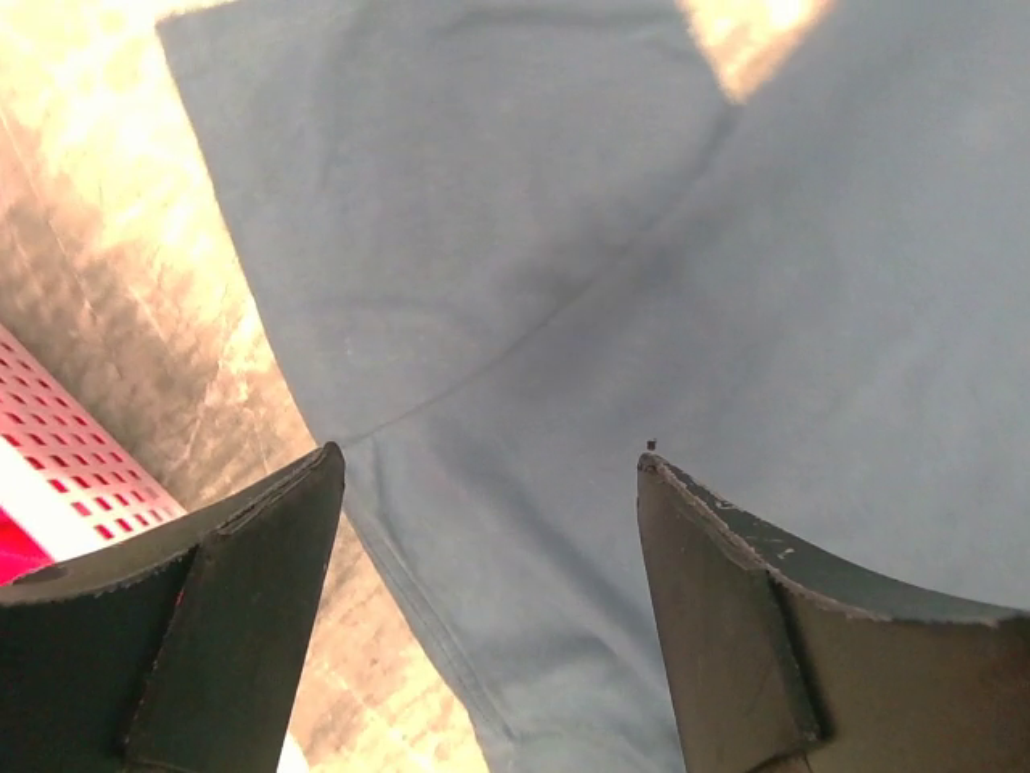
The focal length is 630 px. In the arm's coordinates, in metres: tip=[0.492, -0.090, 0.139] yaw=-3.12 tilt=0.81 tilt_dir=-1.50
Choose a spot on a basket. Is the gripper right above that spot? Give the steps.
Basket: at (61, 462)
Spot straight below the gripper: (517, 412)
Offset right in the picture ~ -0.153 m
Offset up in the picture ~ -0.014 m
Picture right, in the arm's axes = (cos(yaw), sin(yaw)) = (cos(-3.12), sin(-3.12)) = (-1.000, -0.022)
Picture up, in the arm's axes = (-sin(yaw), cos(yaw)) = (0.022, -1.000)
Move = offset right * picture right + offset up * picture up = -0.153 * (-1.000, -0.022) + (-0.014) * (0.022, -1.000) = (0.153, 0.017) m
Target = tip + move = (0.492, -0.090) + (0.153, 0.017) = (0.645, -0.073) m
Length of the move = sqrt(0.153**2 + 0.017**2) = 0.154 m
Lined up (within 0.02 m)? 0.154 >= 0.02, so no
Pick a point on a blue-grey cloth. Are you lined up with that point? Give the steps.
Blue-grey cloth: at (531, 258)
Spot straight below the gripper: (517, 412)
Offset right in the picture ~ 0.005 m
Offset up in the picture ~ 0.064 m
Picture right, in the arm's axes = (cos(yaw), sin(yaw)) = (cos(-3.12), sin(-3.12)) = (-1.000, -0.022)
Picture up, in the arm's axes = (-sin(yaw), cos(yaw)) = (0.022, -1.000)
Move = offset right * picture right + offset up * picture up = 0.005 * (-1.000, -0.022) + 0.064 * (0.022, -1.000) = (-0.004, -0.064) m
Target = tip + move = (0.492, -0.090) + (-0.004, -0.064) = (0.488, -0.154) m
Length of the move = sqrt((-0.004)**2 + (-0.064)**2) = 0.064 m
Lined up (within 0.02 m)? 0.064 >= 0.02, so no
